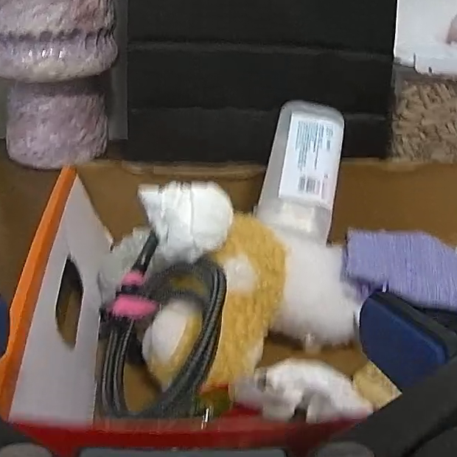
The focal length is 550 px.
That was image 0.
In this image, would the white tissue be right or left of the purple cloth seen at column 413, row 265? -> left
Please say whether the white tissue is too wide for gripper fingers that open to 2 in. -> no
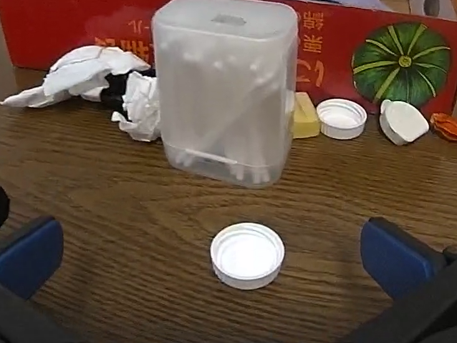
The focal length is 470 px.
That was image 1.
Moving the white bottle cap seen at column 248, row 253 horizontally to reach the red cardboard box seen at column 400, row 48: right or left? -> right
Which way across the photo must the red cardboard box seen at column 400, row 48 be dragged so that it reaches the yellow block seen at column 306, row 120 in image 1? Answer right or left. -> left
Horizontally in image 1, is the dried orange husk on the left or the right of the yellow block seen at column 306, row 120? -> right
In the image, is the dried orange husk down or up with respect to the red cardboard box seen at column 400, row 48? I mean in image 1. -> down
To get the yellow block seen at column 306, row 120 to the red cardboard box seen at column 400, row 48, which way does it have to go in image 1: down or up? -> up
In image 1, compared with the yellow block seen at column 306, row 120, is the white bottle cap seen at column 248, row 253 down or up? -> down
